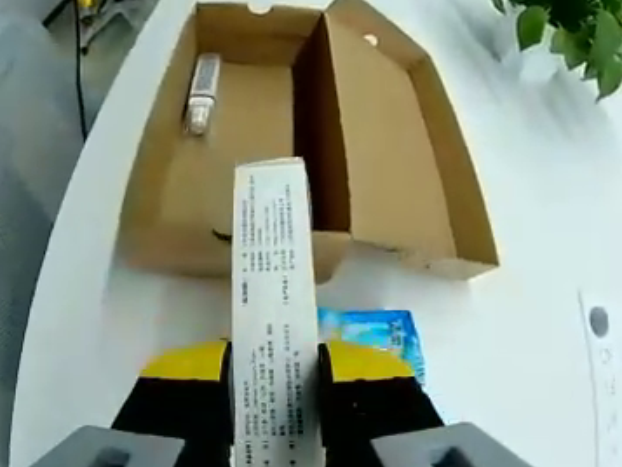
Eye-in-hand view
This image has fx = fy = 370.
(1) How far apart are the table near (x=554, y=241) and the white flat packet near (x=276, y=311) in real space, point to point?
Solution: A string stretched from the table near (x=554, y=241) to the white flat packet near (x=276, y=311) would measure 40.6 centimetres.
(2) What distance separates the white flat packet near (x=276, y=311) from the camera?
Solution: The distance from the camera to the white flat packet near (x=276, y=311) is 11.5 centimetres.
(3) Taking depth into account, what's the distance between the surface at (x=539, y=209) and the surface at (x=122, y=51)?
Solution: The segment joining the surface at (x=539, y=209) and the surface at (x=122, y=51) has a length of 183.0 centimetres.
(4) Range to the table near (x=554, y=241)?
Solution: The table near (x=554, y=241) lies at roughly 37.8 centimetres from the camera.
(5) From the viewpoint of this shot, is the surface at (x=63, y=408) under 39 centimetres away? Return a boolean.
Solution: true
